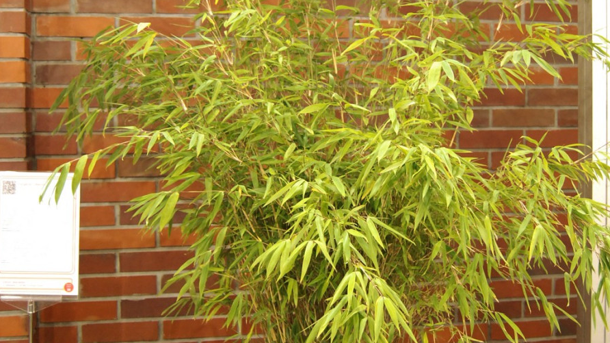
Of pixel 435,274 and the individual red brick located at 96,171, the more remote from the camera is the individual red brick located at 96,171.
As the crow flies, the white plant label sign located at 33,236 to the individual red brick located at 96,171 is 0.41 m.
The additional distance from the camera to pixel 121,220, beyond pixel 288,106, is 0.49 m.
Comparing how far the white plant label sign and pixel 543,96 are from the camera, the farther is pixel 543,96.
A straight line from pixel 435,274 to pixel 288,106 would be 0.52 m long.
